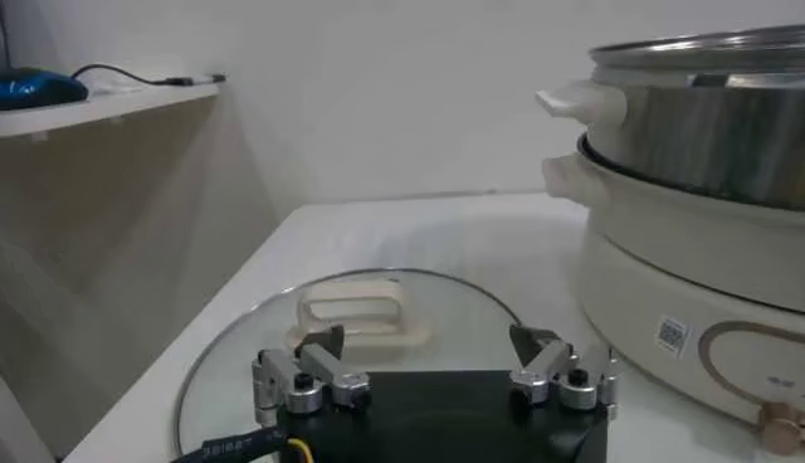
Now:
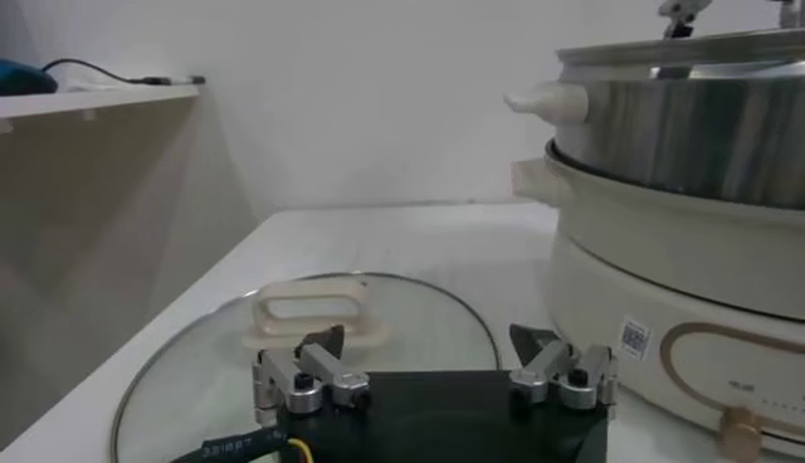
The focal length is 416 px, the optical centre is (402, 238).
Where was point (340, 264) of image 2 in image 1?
[369, 260]
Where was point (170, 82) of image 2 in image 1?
[192, 82]
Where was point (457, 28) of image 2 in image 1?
[476, 17]
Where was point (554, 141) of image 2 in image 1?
[585, 138]
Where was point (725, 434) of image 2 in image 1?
[763, 427]
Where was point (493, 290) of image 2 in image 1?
[522, 282]
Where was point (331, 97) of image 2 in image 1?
[350, 91]
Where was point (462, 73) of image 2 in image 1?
[481, 63]
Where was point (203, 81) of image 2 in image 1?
[223, 79]
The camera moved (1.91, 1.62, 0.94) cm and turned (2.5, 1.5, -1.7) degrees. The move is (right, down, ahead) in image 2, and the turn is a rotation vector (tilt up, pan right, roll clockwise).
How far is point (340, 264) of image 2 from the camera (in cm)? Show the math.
In image 1: (369, 260)
Lens distortion: small
Without the rotation = (369, 260) rotated by (-2.5, -1.5, 1.7) degrees = (357, 277)
Disparity in x = 357 - 340 = 17 px
Pixels from centre = 357 - 402 = -45 px
Depth = (focal length * move right - pixels from centre * move ahead) / disparity = (416 * 1.91 - (-45) * 0.94) / 17 = (794.56 - (-42.3)) / 17 = 836.86 / 17 = 49.2 cm
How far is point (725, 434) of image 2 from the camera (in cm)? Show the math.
In image 1: (763, 427)
Lens distortion: small
Without the rotation = (763, 427) rotated by (-2.5, -1.5, 1.7) degrees = (746, 455)
Disparity in x = 746 - 725 = 21 px
Pixels from centre = 746 - 402 = 344 px
Depth = (focal length * move right - pixels from centre * move ahead) / disparity = (416 * 1.91 - 344 * 0.94) / 21 = (794.56 - 323.36) / 21 = 471.2 / 21 = 22.4 cm
